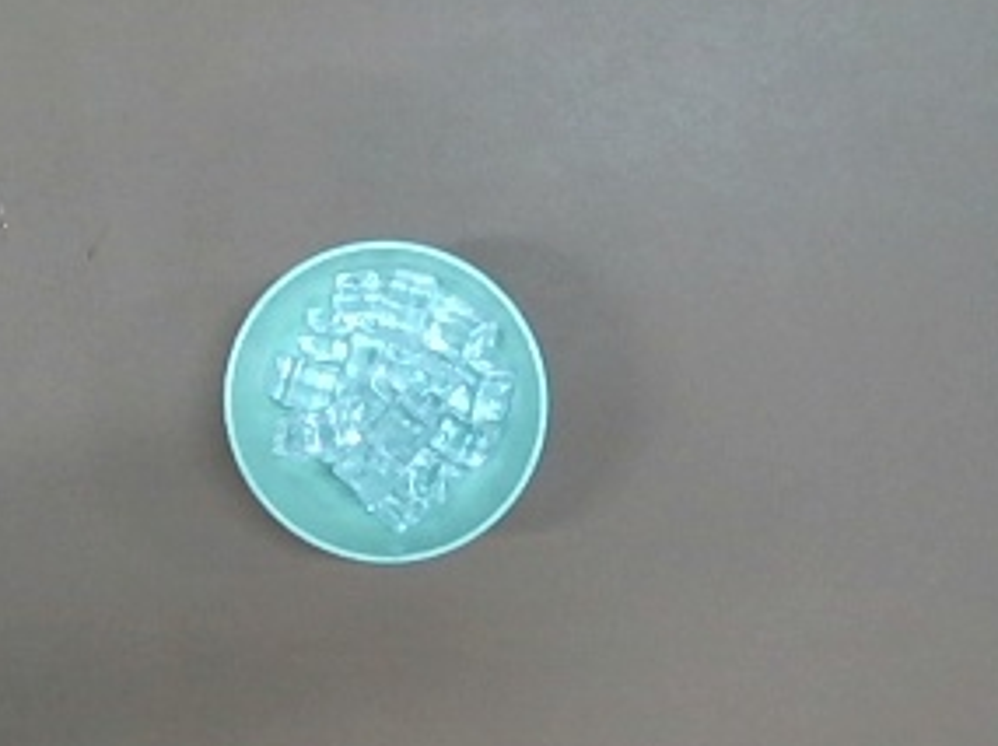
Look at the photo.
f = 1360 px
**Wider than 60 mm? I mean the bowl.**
Yes.

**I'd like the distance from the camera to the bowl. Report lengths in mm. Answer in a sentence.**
The camera sees the bowl at a depth of 583 mm.

